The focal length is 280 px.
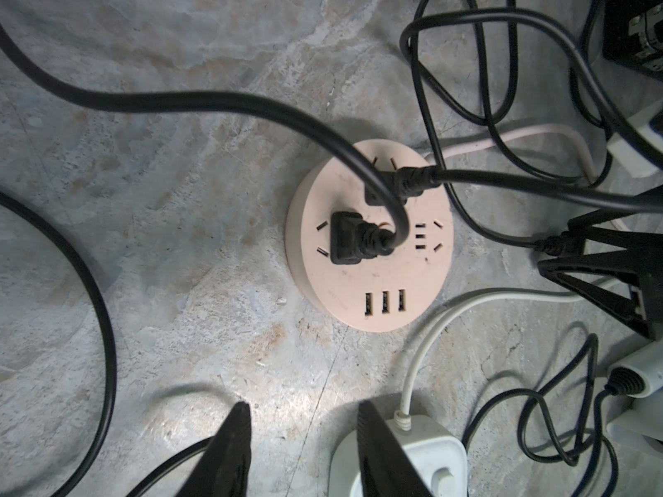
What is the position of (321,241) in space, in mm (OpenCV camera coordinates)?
(-6, -3, 154)

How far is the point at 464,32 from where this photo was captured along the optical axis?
233mm

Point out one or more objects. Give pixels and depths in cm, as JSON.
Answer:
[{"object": "round peach socket hub", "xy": [350, 294], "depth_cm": 16.2}]

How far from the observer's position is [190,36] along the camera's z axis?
0.148m

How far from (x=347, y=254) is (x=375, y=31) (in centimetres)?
15.3

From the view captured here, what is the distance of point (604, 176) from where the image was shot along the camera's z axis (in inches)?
11.79

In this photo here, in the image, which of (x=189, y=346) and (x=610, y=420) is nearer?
(x=189, y=346)

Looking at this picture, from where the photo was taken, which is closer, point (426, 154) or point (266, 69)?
point (266, 69)

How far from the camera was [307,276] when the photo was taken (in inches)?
5.95

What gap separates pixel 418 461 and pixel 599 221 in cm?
24.1

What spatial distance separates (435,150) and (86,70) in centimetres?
21.0

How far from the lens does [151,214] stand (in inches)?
5.55

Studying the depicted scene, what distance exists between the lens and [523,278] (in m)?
0.273

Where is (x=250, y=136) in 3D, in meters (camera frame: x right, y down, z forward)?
(-0.049, -0.062, 0.163)

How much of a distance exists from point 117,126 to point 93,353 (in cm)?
11.1

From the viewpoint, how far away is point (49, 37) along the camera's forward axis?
12.1 cm

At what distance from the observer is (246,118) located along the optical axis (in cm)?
16.2

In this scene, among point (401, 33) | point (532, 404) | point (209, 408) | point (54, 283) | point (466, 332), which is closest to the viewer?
point (54, 283)
